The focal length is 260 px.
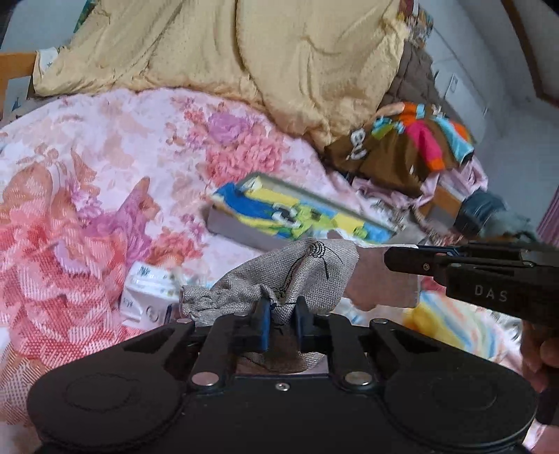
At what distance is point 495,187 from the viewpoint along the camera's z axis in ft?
6.904

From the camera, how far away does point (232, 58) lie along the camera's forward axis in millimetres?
694

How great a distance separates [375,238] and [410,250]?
1.258 feet

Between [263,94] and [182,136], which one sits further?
[263,94]

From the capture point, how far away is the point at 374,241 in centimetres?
54.6

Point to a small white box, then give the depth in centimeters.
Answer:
(147, 293), 17.3 centimeters

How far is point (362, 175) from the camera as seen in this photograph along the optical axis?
0.722 metres

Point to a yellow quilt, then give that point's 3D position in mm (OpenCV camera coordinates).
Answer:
[262,52], at (-73, -664, 748)

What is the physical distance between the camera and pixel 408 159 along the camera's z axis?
654 millimetres

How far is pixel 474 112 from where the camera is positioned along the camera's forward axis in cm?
144.8

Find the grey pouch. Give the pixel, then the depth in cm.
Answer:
(297, 272), 15.3 cm

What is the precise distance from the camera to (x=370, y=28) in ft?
2.565

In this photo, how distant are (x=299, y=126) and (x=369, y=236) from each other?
39.2cm

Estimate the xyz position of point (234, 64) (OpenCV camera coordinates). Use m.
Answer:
(-0.157, -0.571, 0.699)

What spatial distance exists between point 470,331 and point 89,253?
34.9 cm

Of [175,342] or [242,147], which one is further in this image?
[242,147]

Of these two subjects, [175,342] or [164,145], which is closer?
[175,342]

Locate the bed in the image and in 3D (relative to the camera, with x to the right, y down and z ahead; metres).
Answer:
(105,168), at (-0.235, -0.096, 0.278)

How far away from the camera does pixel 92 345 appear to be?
0.091 metres

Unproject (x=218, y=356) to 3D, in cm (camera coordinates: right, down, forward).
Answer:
(-1.9, 3.4, 7.1)

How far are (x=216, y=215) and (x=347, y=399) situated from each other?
330 mm
